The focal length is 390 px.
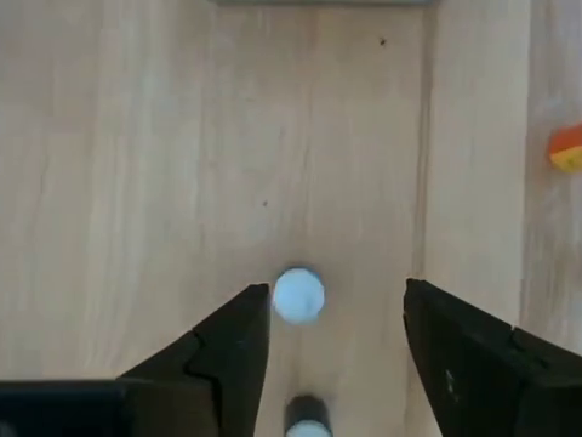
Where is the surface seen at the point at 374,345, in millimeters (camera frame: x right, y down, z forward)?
(35, 54, 165)

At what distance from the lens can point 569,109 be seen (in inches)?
6.70

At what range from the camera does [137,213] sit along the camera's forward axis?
16.8cm

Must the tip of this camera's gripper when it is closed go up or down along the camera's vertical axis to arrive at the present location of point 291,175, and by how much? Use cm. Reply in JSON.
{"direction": "up", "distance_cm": 3.9}

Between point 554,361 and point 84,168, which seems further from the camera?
point 84,168

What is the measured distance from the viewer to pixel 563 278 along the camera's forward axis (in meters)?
0.166

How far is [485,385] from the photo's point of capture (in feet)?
0.220

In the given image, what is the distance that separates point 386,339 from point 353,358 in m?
0.016

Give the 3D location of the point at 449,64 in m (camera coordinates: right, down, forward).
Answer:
(0.069, -0.067, 0.171)

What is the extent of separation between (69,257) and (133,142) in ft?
0.184

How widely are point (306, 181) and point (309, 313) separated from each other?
0.192 feet

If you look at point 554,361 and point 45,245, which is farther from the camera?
point 45,245

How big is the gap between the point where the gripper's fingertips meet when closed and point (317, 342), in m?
0.064

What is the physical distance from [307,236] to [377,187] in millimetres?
37

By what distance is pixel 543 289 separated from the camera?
0.544 feet

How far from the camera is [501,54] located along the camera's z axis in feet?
0.561

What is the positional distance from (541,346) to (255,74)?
14.7cm

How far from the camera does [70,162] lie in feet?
0.556

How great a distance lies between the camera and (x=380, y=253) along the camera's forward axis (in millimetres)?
167

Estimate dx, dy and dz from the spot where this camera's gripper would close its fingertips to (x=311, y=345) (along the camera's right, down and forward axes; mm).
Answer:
(-4, 33, 56)

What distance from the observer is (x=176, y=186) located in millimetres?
168

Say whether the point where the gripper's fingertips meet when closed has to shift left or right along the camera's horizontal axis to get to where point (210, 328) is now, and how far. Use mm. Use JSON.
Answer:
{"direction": "left", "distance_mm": 28}

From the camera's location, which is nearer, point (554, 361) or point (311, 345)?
point (554, 361)

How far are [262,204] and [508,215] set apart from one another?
4.18 inches

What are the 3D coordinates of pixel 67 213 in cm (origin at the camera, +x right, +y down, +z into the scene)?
(-9.5, -0.2, 16.8)
